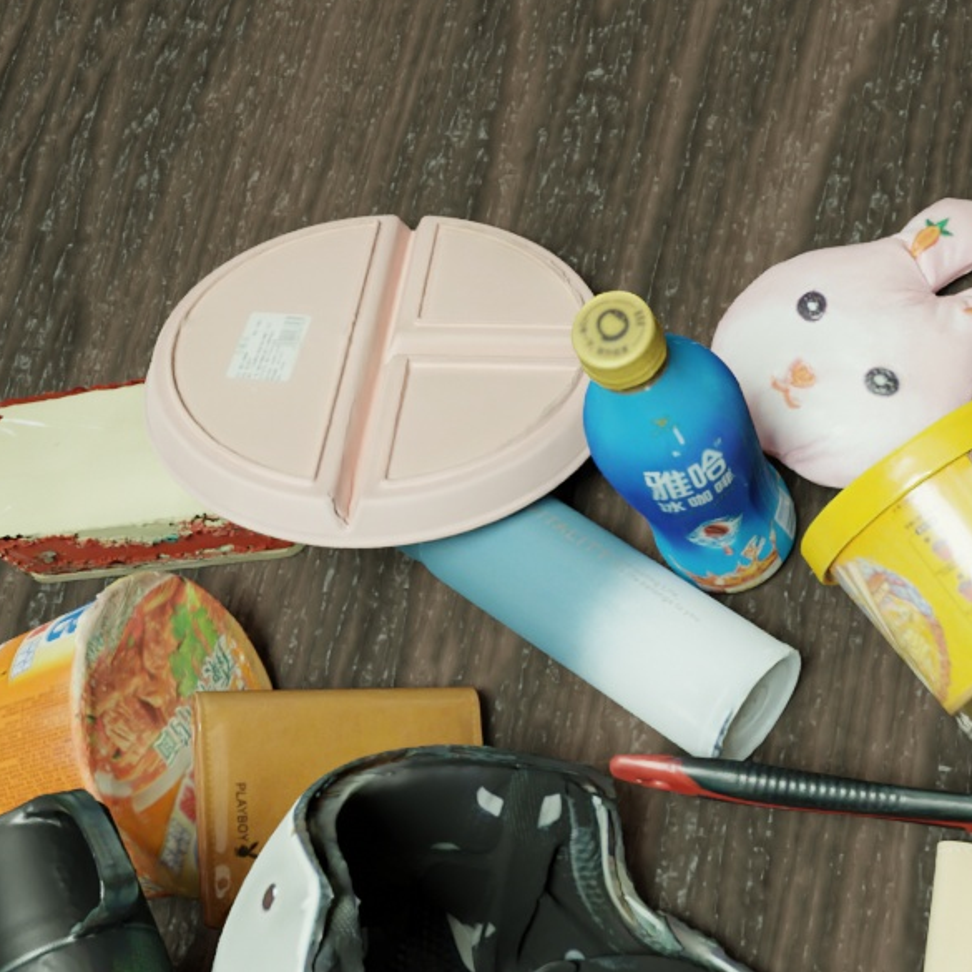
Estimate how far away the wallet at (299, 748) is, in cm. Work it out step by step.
Edges: (194, 741), (483, 741)
Real span parallel to the image plane ≈ 12.9 cm
Apparent span = 483 - 194 = 289 px
Focal length ≈ 1520 px
Distance = focal length * real span / apparent span = 1520 * 12.9 / 289 = 67.8 cm
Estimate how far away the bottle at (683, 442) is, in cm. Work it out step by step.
Edges: (605, 292), (744, 590)
Real span parallel to the image plane ≈ 13.3 cm
Apparent span = sqrt((744 - 605)^2 + (590 - 292)^2) = 329 px
Distance = focal length * real span / apparent span = 1520 * 13.3 / 329 = 61.4 cm
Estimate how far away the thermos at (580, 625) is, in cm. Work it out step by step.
Edges: (408, 545), (747, 758)
Real span parallel to the image plane ≈ 18.3 cm
Apparent span = sqrt((747 - 408)^2 + (758 - 545)^2) = 400 px
Distance = focal length * real span / apparent span = 1520 * 18.3 / 400 = 69.5 cm
